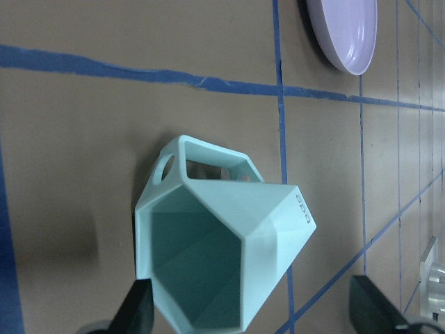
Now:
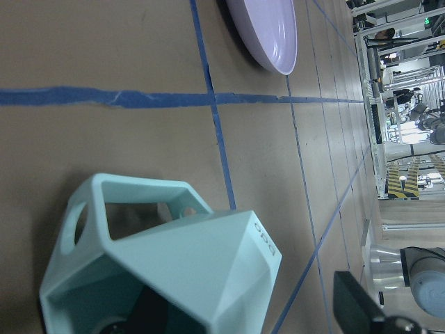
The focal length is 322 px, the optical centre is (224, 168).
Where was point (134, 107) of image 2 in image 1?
[214, 90]
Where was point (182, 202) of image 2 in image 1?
[241, 170]
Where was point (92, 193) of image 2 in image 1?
[178, 147]
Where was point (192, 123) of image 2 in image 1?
[259, 109]
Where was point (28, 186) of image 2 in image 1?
[137, 137]
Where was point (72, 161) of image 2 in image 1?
[166, 124]
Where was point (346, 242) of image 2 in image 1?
[402, 252]
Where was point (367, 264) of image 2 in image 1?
[424, 280]
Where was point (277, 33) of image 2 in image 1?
[356, 34]
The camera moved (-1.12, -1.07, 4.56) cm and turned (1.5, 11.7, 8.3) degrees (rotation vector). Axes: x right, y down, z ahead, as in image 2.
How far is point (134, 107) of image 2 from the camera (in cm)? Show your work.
Same point in image 1: (214, 90)
Lens distortion: small
Without the rotation = (214, 90) rotated by (-1.5, -11.7, -8.3) degrees = (136, 104)
Parallax in y = 104 − 107 = -3 px, too small to triangulate
Estimated depth ≈ 19.0 cm
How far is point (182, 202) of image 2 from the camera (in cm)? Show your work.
Same point in image 1: (241, 170)
Lens distortion: small
Without the rotation = (241, 170) rotated by (-1.5, -11.7, -8.3) degrees = (176, 181)
Parallax in y = 181 − 202 = -21 px
Pixels from centre = 181 − 168 = 13 px
Depth = (focal length × move down − pixels from centre × move ahead) / parallax = (322 × (-1.07) − 13 × 4.56) / (-21) = (-344.54 − 59.28) / (-21) = -403.82 / (-21) = 19.2 cm
